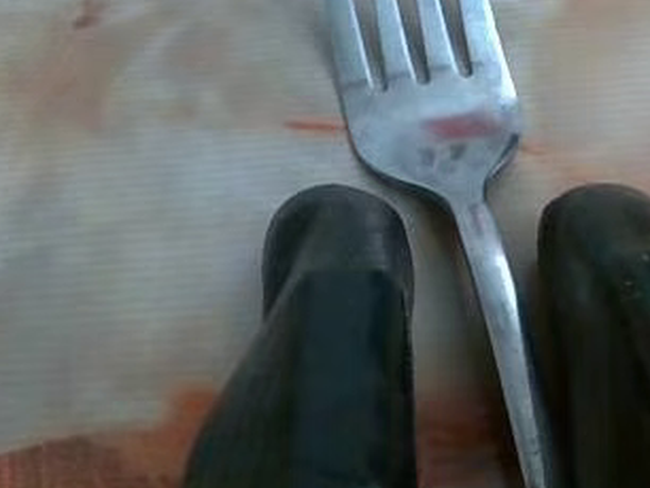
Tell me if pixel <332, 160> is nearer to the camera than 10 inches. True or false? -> true
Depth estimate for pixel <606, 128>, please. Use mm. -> About 120 millimeters from the camera.
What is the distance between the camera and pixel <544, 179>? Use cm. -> Somewhere near 11.6 centimeters.
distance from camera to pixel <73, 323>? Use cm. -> I'd estimate 11.1 centimeters.
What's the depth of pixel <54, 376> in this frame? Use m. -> Pixel <54, 376> sits about 0.107 meters away.
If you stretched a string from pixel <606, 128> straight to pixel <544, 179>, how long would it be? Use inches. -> Looks like 0.5 inches.
